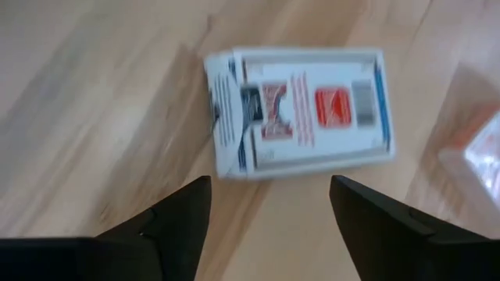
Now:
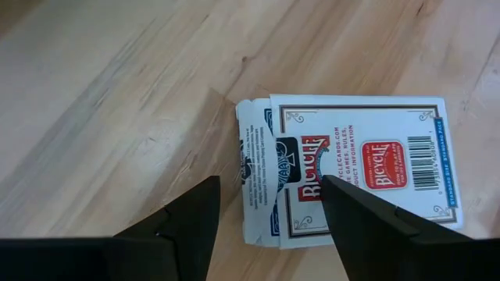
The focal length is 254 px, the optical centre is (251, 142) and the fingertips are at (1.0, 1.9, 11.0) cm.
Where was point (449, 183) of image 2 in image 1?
[385, 121]
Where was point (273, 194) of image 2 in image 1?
[239, 134]
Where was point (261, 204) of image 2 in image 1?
[230, 143]
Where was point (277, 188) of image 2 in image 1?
[242, 129]
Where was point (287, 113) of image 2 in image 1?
[249, 65]
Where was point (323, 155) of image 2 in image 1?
[282, 100]
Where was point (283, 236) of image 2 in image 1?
[250, 167]
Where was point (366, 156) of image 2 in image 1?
[318, 100]
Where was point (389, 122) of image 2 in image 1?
[336, 72]
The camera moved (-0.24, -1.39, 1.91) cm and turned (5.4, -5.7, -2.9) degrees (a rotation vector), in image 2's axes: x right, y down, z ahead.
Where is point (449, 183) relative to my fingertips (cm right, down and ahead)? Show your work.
In image 1: (385, 121)
Lens distortion: small
Corrected for the turn = (385, 121) rotated by (-5.4, 5.7, 2.9) degrees = (419, 152)
Shift in y = 152 - 183 = -31 px
Pixels from centre = 152 - 142 = 10 px
Depth = (focal length * move down - pixels from centre * move ahead) / shift = (254 * (-1.39) - 10 * 1.91) / (-31) = (-353.06 - 19.1) / (-31) = -372.16 / (-31) = 12.0 cm
Right of the camera: about 9.5 cm
Down from the camera: about 1.9 cm
Offset = (right, down, depth) - fingertips = (9.5, 1.9, 12.0) - (1.0, 1.9, 11.0) = (8.5, 0.0, 1.0) cm
Would closing now pinch that exact spot? no
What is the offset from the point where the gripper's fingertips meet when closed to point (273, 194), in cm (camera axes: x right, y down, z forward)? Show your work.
In image 1: (239, 134)
Lens distortion: small
Corrected for the turn = (239, 134) rotated by (-5.4, 5.7, 2.9) degrees = (264, 158)
Shift in y = 158 - 194 = -36 px
Pixels from centre = 158 - 142 = 16 px
Depth = (focal length * move down - pixels from centre * move ahead) / shift = (254 * (-1.39) - 16 * 1.91) / (-36) = (-353.06 - 30.56) / (-36) = -383.62 / (-36) = 10.7 cm
Right of the camera = (x - centre x) * depth / focal length = (273 - 251) * 10.7 / 254 = 0.9 cm
Down from the camera = (y - centre y) * depth / focal length = (194 - 142) * 10.7 / 254 = 2.2 cm
Offset = (right, down, depth) - fingertips = (0.9, 2.2, 10.7) - (1.0, 1.9, 11.0) = (-0.1, 0.3, -0.3) cm
Would closing now pinch that exact spot? yes
